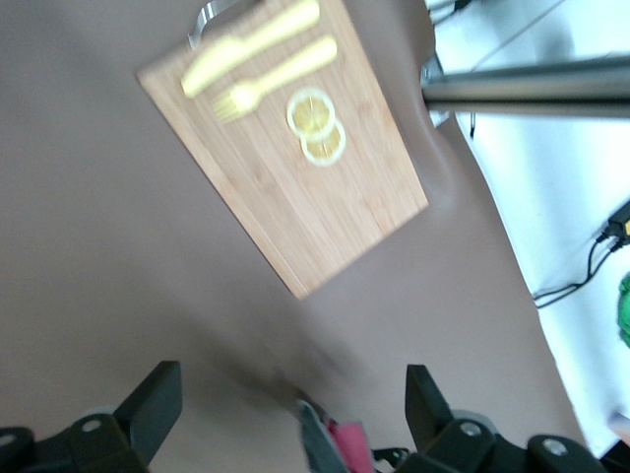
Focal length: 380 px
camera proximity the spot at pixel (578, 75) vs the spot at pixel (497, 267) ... The spot at pixel (578, 75).
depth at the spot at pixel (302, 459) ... 64.8 centimetres.
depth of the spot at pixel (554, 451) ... 9.3 centimetres.
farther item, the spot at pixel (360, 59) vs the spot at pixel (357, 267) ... The spot at pixel (357, 267).
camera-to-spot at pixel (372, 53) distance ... 47.2 centimetres.
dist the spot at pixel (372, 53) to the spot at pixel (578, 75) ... 24.2 centimetres.
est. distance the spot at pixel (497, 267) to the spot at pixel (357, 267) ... 28.4 centimetres.
